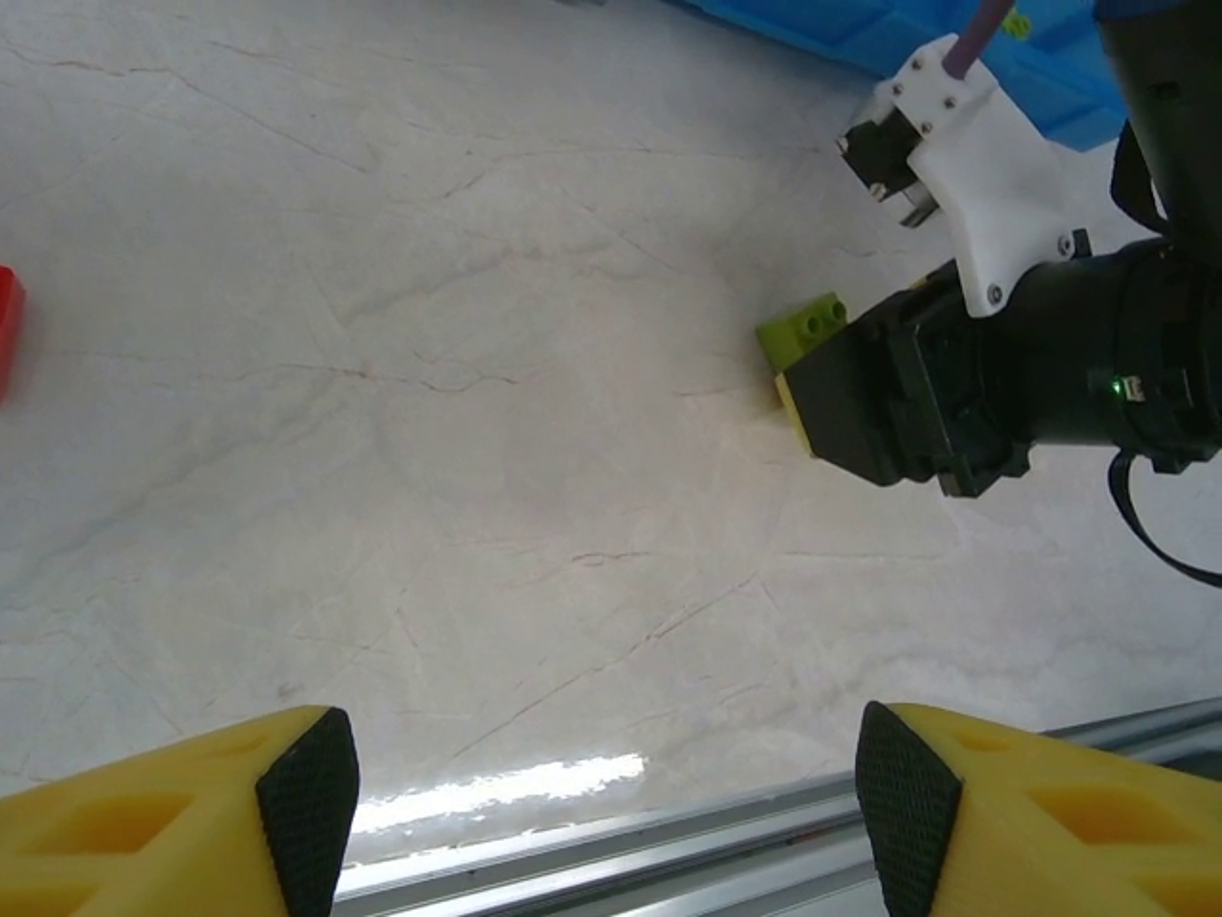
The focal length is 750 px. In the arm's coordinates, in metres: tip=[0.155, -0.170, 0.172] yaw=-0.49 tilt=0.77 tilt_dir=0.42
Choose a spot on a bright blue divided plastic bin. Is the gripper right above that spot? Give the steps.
Bright blue divided plastic bin: pixel (1054, 71)
Where the gripper would land: (336, 636)
Gap right in the image ≈ 0.295 m
Gap up in the image ≈ 0.244 m
Image right, in the arm's axes = (cos(yaw), sin(yaw)) = (cos(-0.49), sin(-0.49)) = (0.882, -0.471)
Image up, in the arm's axes = (-sin(yaw), cos(yaw)) = (0.471, 0.882)
Move = gap right · image right + gap up · image up = 0.295 · (0.882, -0.471) + 0.244 · (0.471, 0.882) = (0.375, 0.076) m
New position = tip + move = (0.155, -0.170) + (0.375, 0.076) = (0.530, -0.094) m
Length of the move = √(0.375² + 0.076²) = 0.383 m
Lined up (within 0.02 m)? 0.383 ≥ 0.02, so no
